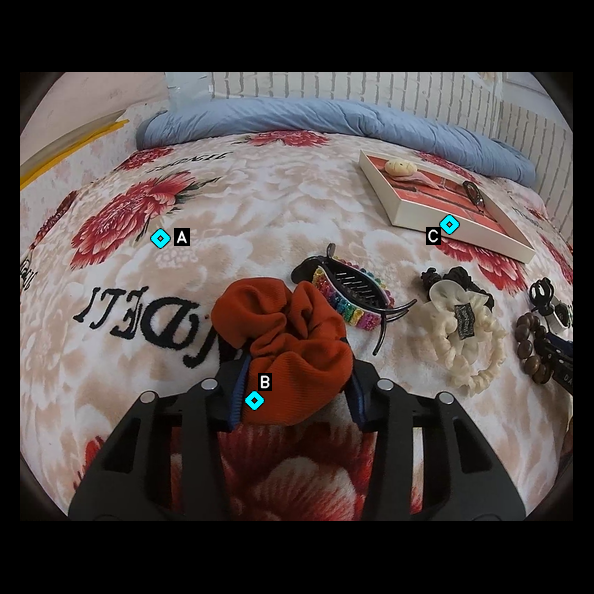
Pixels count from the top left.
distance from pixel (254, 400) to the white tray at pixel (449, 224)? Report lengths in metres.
0.270
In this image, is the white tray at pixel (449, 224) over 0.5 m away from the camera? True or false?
false
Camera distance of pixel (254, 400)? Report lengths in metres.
0.083
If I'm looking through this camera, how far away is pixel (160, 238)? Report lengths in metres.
0.198
